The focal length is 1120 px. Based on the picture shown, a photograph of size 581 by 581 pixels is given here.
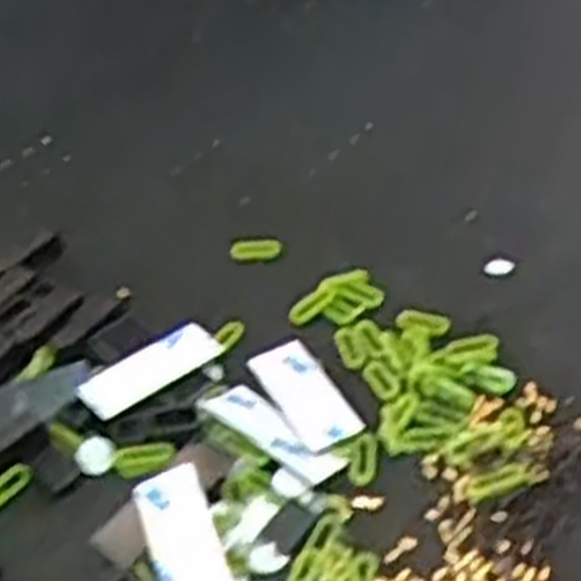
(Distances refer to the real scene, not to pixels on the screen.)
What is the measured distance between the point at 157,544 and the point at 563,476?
0.131 metres

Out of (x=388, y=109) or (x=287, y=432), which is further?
(x=388, y=109)

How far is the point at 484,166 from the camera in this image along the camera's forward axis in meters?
0.479

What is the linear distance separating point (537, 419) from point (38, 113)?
11.08 inches

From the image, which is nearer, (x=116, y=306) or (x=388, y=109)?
(x=116, y=306)

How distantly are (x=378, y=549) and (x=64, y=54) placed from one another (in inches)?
12.70

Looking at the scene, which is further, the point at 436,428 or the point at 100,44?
the point at 100,44

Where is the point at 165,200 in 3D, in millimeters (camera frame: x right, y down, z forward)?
(-55, -39, 493)

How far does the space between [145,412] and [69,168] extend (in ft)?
0.533

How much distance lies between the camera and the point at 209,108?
51.9cm

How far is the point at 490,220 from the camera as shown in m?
0.454

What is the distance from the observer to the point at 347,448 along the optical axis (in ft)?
1.241

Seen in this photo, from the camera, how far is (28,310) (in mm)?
426

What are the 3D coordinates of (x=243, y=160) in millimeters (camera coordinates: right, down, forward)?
(-21, -57, 491)

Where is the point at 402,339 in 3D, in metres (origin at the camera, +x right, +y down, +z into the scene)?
(0.041, 0.018, 0.412)

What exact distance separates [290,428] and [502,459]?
0.071 metres

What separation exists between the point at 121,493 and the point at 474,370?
127 mm

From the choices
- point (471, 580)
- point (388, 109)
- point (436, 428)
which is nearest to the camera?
point (471, 580)

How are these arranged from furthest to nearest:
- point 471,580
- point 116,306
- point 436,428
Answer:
1. point 116,306
2. point 436,428
3. point 471,580

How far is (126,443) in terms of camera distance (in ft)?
1.261

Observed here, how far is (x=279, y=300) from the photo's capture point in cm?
44.1

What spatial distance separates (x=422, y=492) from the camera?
1.204 ft

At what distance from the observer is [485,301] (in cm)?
43.0
